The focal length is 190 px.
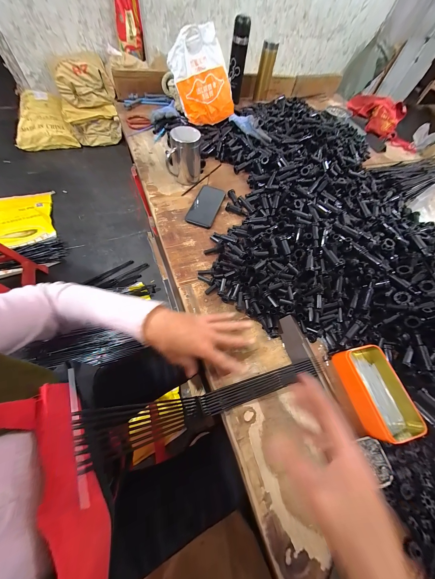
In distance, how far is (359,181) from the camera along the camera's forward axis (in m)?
0.599

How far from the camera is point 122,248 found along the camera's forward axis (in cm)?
129.5

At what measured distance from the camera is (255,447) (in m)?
0.315

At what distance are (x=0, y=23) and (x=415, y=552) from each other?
3023 mm

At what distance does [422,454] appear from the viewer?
1.017 feet

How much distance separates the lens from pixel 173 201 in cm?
55.5

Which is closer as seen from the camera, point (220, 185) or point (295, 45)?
point (220, 185)

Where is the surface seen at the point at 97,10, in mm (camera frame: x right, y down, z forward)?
(-955, -2218, 1527)

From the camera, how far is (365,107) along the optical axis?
0.860 metres

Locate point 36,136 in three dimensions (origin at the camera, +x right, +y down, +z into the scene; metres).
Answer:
(-1.452, -1.225, 1.544)

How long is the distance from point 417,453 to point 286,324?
27.6cm

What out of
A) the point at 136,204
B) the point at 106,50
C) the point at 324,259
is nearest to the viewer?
the point at 324,259

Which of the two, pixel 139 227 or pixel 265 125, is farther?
pixel 139 227

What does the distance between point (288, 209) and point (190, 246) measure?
27.3 centimetres

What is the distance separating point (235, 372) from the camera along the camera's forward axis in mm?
361

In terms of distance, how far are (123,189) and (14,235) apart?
0.745 m

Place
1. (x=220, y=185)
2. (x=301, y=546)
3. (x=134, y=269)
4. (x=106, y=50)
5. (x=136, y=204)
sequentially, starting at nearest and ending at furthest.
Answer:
(x=301, y=546) → (x=220, y=185) → (x=134, y=269) → (x=136, y=204) → (x=106, y=50)

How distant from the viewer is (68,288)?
0.338m

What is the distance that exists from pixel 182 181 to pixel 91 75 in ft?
5.390

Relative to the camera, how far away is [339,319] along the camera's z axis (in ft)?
1.369

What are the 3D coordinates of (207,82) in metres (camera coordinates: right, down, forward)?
(-0.032, -0.696, 0.647)

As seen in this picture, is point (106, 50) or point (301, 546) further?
point (106, 50)

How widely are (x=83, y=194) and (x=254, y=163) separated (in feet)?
4.675
